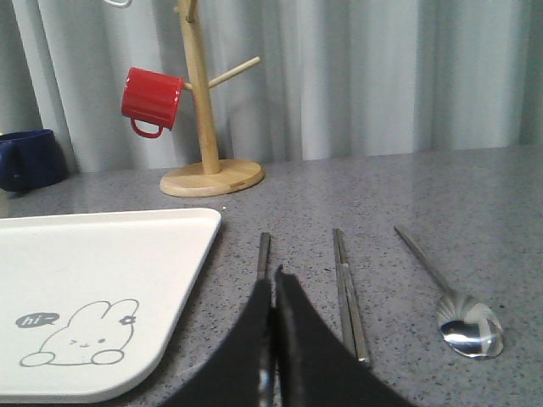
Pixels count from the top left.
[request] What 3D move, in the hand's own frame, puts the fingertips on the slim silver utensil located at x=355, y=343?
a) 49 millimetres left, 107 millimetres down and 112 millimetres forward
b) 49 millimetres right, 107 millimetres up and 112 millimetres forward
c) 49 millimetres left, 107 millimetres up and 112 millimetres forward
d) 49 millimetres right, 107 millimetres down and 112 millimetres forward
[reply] d
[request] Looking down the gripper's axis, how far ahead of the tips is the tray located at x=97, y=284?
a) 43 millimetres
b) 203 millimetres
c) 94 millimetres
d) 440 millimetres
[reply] b
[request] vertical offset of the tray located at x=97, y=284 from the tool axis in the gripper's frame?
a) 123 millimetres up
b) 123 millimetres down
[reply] b
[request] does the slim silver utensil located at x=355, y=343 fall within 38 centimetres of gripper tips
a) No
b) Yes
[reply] b
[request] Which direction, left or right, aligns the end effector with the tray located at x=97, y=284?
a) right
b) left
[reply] b
